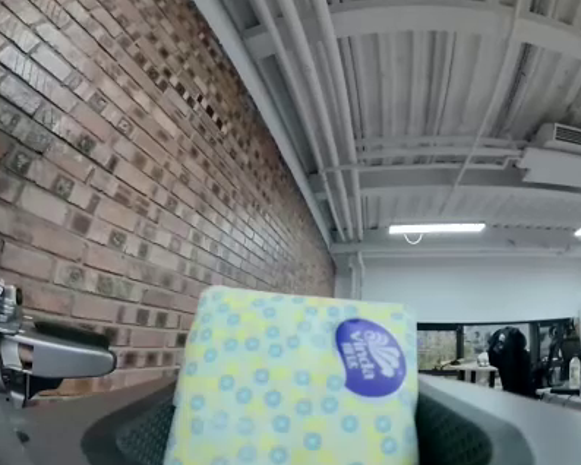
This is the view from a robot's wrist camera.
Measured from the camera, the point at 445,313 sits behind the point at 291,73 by 166 centimetres.
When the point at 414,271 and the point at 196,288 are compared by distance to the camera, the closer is the point at 196,288.
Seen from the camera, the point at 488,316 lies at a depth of 256 centimetres.
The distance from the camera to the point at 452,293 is 293 centimetres.
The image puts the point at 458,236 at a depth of 281 centimetres.
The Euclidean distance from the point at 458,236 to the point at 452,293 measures 92 centimetres.
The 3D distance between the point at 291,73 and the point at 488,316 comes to 399 centimetres.
